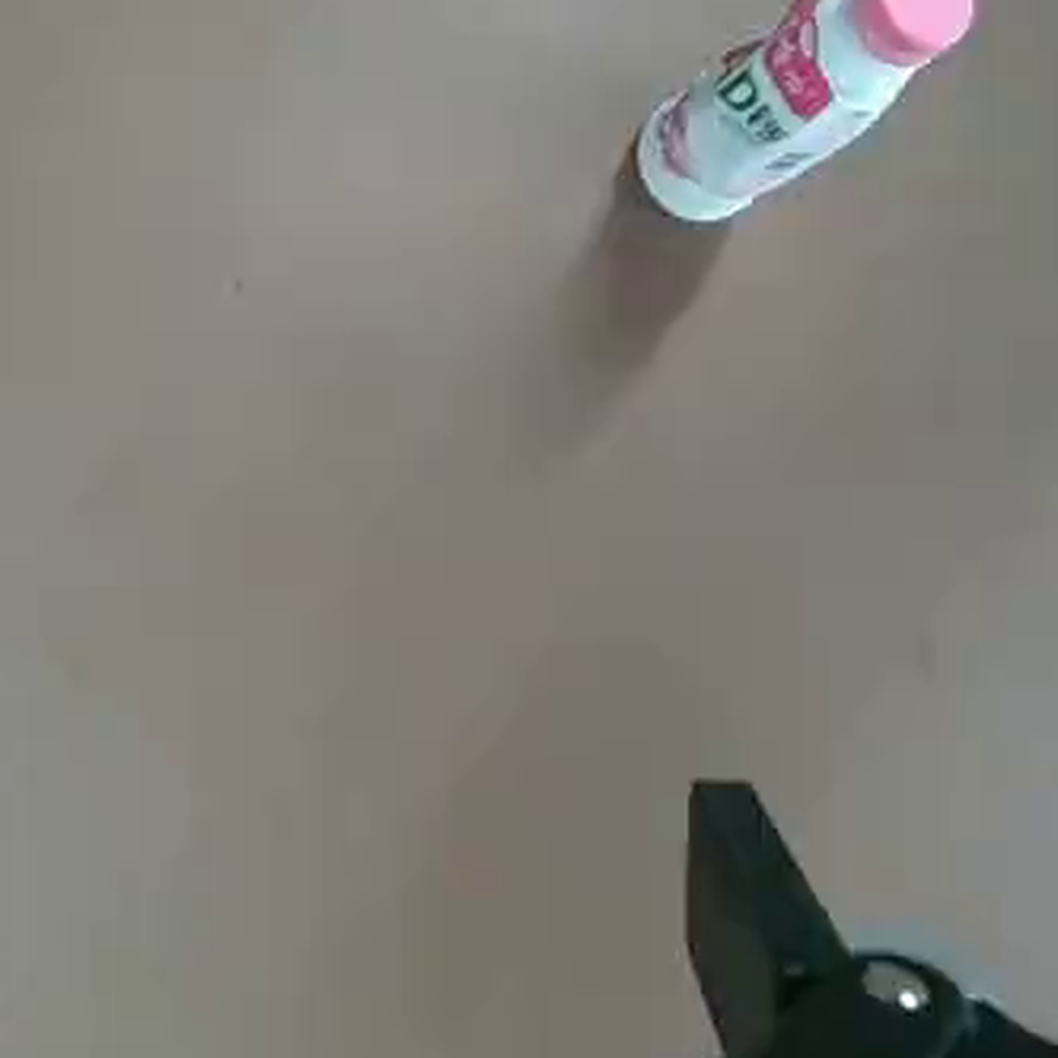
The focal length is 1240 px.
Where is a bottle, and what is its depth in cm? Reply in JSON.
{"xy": [763, 119], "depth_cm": 52.4}
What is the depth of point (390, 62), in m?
0.616
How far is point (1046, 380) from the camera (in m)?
0.672
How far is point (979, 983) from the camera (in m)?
0.621
